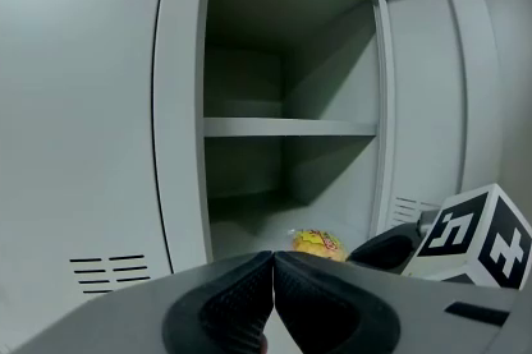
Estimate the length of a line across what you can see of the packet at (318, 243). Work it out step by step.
Physical span ≈ 7.4 cm
Endpoints: (293, 237), (343, 249)
Span in pixels = √((343 − 293)² + (249 − 237)²) = 51 px
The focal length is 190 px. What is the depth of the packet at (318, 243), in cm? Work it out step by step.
Depth = focal length × physical span ÷ span in pixels = 190 × 7.4 ÷ 51 = 27.6 cm
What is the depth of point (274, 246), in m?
0.331
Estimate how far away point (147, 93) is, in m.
0.116
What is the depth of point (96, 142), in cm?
10.5
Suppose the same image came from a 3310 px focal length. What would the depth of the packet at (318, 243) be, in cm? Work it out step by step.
Depth = focal length × physical span ÷ span in pixels = 3310 × 7.4 ÷ 51 = 480.3 cm
